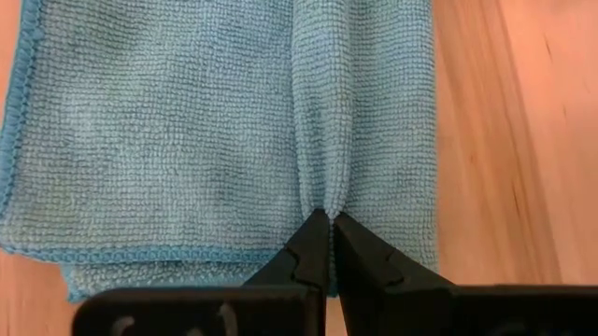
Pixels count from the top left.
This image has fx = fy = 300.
Identify the one closer to the camera: point (x=142, y=254) or point (x=360, y=87).
In this photo, of point (x=142, y=254) and point (x=360, y=87), the one closer to the camera is point (x=142, y=254).
Please report the distance between the lens and point (x=421, y=177). In mm, please.
The depth of point (x=421, y=177) is 109 mm.
For the log: distance between point (x=318, y=61) and point (x=28, y=108)? In mm, please.
Point (x=318, y=61) and point (x=28, y=108) sit about 97 mm from each other.
Work out how far point (x=318, y=61) is from the camera's viewpoint. In mm, please.
Looking through the camera, point (x=318, y=61) is about 110 mm away.
What's the distance to point (x=28, y=108) from the camera position? In mm, please.
Looking through the camera, point (x=28, y=108) is about 96 mm away.
Is it more than 60 mm from the camera to point (x=212, y=231)? Yes or no?
Yes
